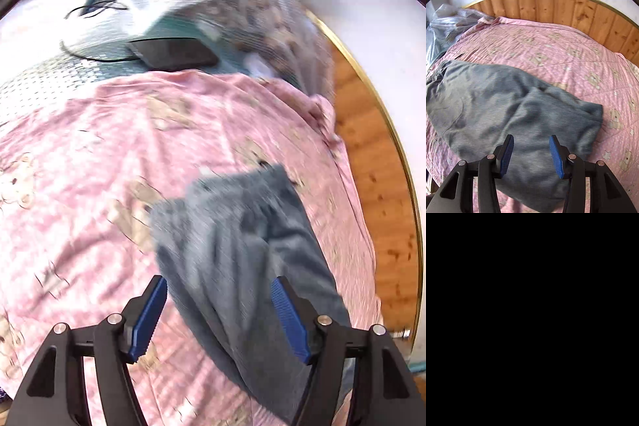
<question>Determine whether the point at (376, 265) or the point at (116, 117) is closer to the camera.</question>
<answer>The point at (116, 117).</answer>
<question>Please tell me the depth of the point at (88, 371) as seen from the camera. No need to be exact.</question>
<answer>92 mm.</answer>
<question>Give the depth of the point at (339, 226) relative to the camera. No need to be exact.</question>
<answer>398 mm.</answer>
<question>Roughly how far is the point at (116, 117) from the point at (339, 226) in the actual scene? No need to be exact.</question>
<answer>469 mm.</answer>
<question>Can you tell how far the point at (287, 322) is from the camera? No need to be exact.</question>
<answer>75 mm.</answer>
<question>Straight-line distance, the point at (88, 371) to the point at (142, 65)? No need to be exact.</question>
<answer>334 mm.</answer>
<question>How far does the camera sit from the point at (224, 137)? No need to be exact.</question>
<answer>239 mm.</answer>
